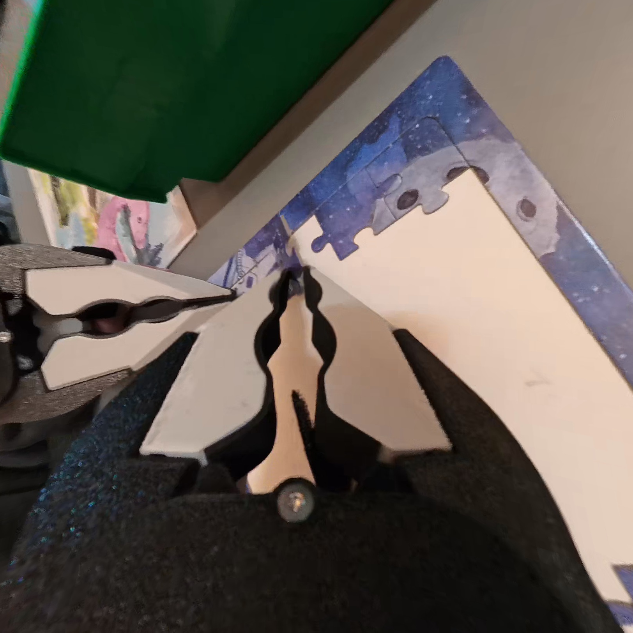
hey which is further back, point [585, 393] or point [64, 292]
point [64, 292]
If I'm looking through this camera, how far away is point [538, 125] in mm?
105 mm
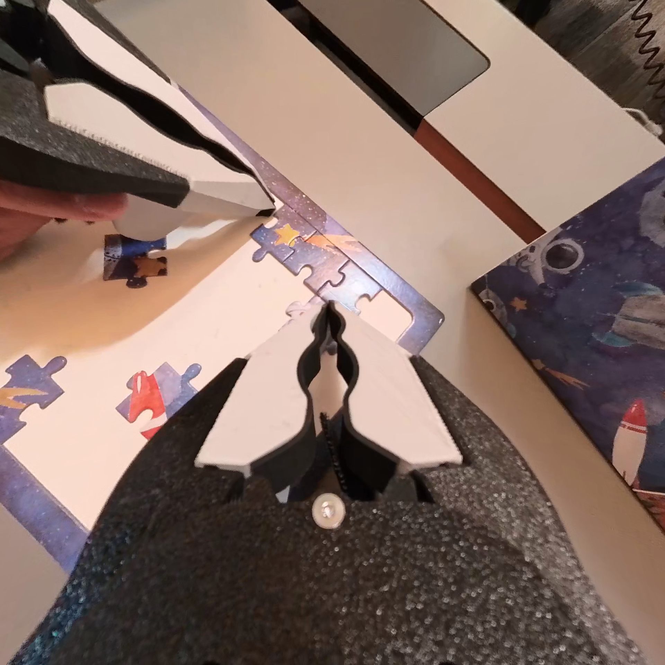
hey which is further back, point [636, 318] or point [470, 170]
point [470, 170]
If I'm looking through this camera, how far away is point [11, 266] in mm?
147 mm
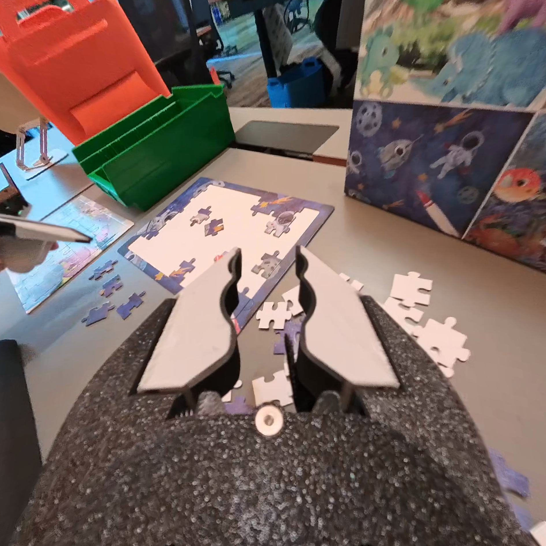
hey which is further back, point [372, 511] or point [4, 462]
point [4, 462]
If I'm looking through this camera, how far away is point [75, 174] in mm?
707 mm
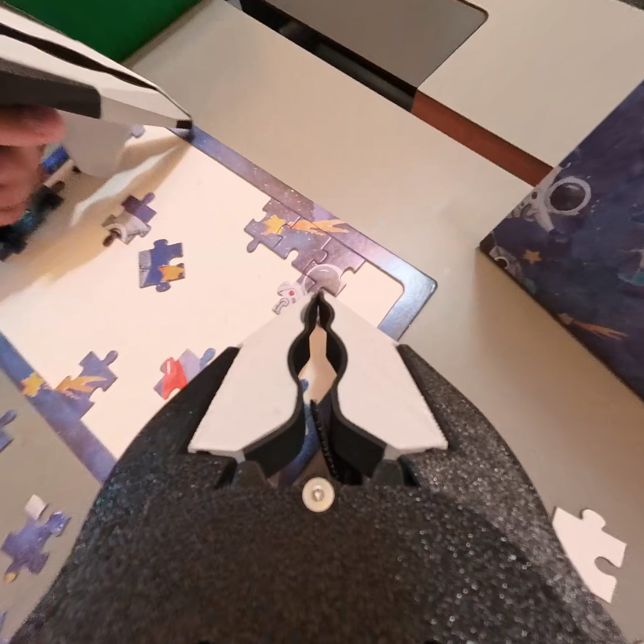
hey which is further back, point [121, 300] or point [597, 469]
point [121, 300]
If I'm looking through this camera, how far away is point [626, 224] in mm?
110 mm
